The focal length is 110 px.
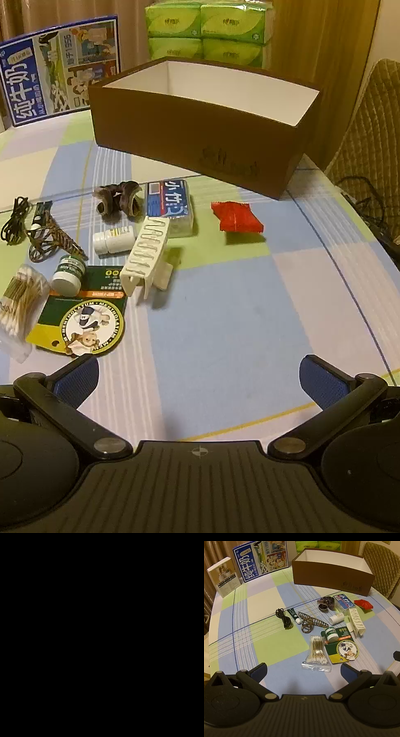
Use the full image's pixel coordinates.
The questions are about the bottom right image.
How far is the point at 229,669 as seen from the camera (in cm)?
29.0

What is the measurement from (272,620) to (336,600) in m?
0.24

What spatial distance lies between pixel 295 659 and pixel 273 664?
2.47 inches

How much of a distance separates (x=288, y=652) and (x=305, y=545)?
24.50 inches

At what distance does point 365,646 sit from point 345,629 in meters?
0.09

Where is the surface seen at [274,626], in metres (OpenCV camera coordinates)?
(-0.093, -0.040, 0.364)

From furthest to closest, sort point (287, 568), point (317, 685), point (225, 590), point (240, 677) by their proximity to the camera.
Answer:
point (287, 568)
point (225, 590)
point (317, 685)
point (240, 677)

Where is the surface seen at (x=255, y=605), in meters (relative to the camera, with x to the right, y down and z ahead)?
(-0.192, -0.137, 0.425)

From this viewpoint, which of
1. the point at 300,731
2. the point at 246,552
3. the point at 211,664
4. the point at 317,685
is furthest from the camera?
the point at 246,552

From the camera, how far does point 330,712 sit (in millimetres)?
47

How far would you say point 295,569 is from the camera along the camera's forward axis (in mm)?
410

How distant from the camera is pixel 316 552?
0.50 m

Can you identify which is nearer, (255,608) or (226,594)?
(255,608)

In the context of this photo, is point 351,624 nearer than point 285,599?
Yes

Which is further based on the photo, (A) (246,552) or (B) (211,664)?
(A) (246,552)

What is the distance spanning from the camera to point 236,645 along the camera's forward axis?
333 millimetres

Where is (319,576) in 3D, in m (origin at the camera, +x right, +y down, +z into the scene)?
(0.073, -0.261, 0.416)

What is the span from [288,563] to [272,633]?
56.2 centimetres

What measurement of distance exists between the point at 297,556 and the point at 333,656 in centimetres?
46.3

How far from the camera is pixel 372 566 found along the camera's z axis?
0.70 metres

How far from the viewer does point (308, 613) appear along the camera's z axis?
38.6 centimetres

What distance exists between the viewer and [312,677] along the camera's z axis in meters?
0.27

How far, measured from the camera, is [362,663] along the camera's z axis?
0.28 metres
